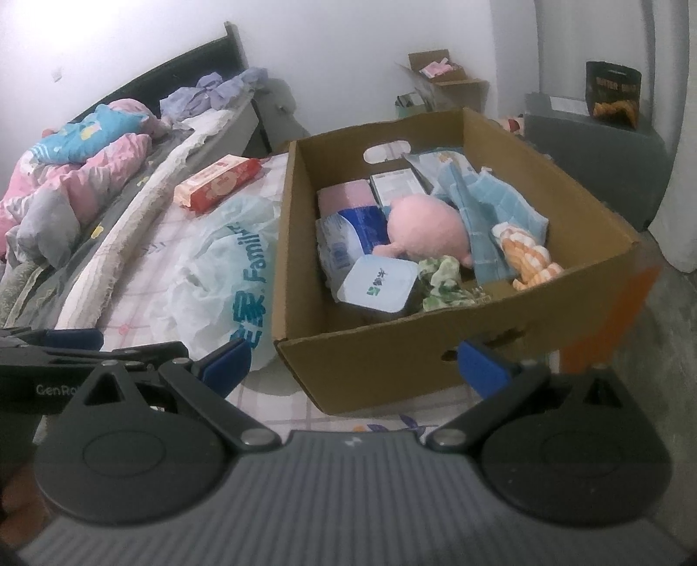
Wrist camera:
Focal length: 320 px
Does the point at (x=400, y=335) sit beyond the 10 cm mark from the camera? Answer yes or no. Yes
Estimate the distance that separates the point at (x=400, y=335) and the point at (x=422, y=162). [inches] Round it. Approx. 14 in
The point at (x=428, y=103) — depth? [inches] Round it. Approx. 67 in
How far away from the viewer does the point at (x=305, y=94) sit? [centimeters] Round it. Approx. 186 cm
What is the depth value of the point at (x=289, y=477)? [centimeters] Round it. Approx. 5 cm
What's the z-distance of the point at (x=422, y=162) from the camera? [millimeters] Approx. 475 mm
